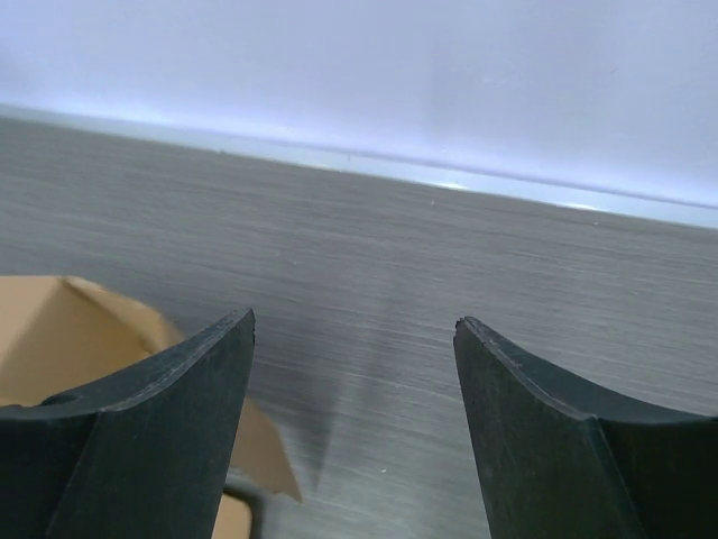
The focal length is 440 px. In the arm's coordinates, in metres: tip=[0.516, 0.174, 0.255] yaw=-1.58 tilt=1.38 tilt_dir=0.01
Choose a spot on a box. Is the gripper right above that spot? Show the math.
Box: at (71, 317)
Where the gripper would land: (392, 431)
Gap right in the picture ≈ -0.148 m
Gap up in the picture ≈ 0.028 m
Picture right, in the arm's axes = (cos(yaw), sin(yaw)) = (cos(-1.58), sin(-1.58)) = (-0.009, -1.000)
Picture up, in the arm's axes = (-sin(yaw), cos(yaw)) = (1.000, -0.009)
Move = gap right × picture right + gap up × picture up = -0.148 × (-0.009, -1.000) + 0.028 × (1.000, -0.009) = (0.029, 0.148) m
Goal = tip + move = (0.516, 0.174) + (0.029, 0.148) = (0.545, 0.322) m
Distance to move = √(0.029² + 0.148²) = 0.151 m
Lined up (within 0.02 m)? 0.151 ≥ 0.02, so no
